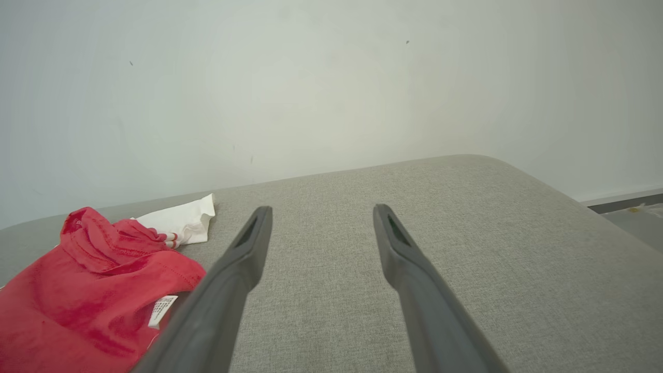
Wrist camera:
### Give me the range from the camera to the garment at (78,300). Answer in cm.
about 21.6 cm

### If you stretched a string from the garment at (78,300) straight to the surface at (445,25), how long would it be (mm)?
about 706 mm

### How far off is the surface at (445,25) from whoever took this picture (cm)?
about 50.4 cm

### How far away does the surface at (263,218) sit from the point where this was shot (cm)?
about 10.1 cm

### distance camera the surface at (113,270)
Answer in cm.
about 24.3 cm

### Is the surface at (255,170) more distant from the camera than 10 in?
yes

